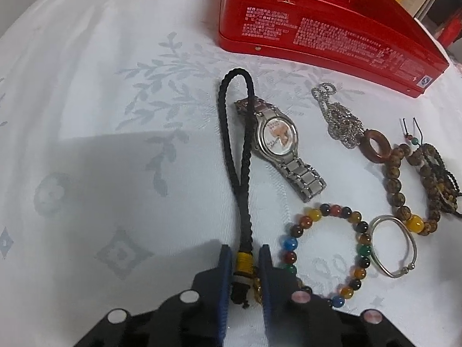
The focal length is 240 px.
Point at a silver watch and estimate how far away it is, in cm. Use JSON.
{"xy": [276, 138], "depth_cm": 14.2}
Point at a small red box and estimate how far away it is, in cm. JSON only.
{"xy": [287, 5], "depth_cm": 13.0}
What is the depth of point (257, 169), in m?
0.144
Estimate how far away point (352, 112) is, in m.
0.178
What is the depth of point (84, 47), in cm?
15.7
